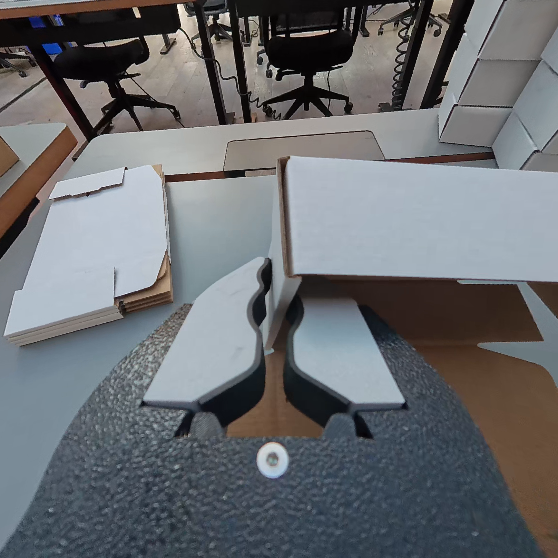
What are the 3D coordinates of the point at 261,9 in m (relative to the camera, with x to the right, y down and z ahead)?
(-0.081, -1.233, 1.202)

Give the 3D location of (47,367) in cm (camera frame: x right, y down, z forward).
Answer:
(-21.8, 8.3, 24.0)

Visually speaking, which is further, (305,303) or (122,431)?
(305,303)

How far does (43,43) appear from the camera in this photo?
4.361ft

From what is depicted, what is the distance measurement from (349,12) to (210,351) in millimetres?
4409

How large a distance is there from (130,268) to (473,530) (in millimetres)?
304

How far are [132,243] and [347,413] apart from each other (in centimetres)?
31.0

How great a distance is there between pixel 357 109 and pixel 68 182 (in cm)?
227.9

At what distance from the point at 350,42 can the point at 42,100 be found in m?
2.994

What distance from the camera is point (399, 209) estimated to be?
0.092 meters

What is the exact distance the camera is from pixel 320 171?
97 millimetres

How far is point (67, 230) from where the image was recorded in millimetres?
319

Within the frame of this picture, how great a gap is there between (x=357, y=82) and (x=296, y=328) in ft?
9.825

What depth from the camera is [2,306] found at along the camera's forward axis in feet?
0.923

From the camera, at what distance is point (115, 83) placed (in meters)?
1.825

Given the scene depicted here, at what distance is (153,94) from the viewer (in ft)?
8.132

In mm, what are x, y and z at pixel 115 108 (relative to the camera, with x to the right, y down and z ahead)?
(-1222, -1276, 1942)

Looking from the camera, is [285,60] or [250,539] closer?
[250,539]

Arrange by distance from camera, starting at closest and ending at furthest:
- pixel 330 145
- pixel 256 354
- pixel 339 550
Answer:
pixel 339 550 < pixel 256 354 < pixel 330 145

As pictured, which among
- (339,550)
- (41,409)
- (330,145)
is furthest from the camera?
(330,145)

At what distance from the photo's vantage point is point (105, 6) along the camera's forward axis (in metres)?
1.142

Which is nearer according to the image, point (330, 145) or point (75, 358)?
point (75, 358)

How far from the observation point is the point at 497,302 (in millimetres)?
197
